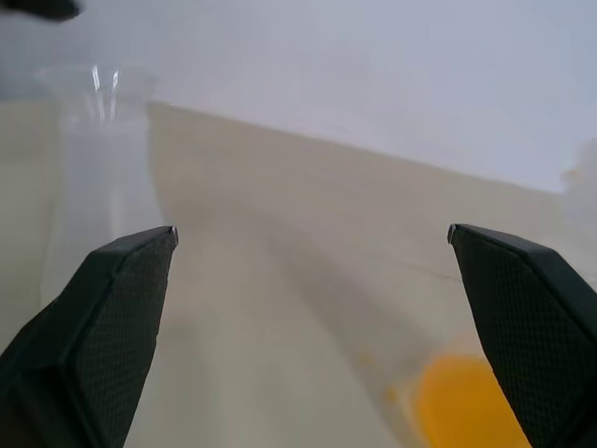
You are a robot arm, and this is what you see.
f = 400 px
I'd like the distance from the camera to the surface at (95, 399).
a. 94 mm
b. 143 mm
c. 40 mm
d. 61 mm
d
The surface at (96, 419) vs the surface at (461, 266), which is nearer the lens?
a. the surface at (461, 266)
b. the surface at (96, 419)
b
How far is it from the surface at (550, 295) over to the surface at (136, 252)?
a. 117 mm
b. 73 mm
b
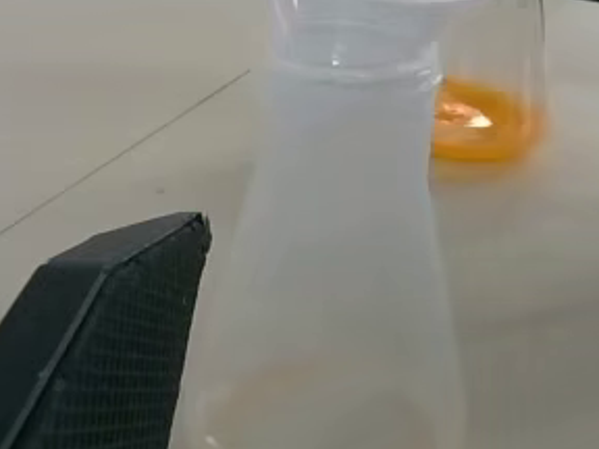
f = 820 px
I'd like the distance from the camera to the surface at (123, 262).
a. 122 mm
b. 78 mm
b
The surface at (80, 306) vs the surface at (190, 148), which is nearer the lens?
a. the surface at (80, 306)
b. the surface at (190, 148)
a
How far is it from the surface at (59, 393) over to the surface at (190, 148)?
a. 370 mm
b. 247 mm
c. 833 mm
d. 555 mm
a
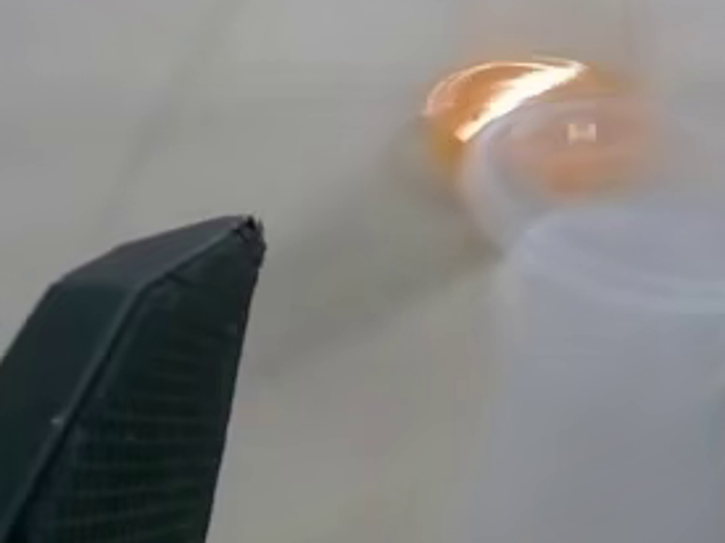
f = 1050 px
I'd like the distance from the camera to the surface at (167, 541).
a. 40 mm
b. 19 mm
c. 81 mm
c
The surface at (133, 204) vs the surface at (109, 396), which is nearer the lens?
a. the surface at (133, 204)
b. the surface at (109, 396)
b
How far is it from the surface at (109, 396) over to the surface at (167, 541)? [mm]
16 mm.
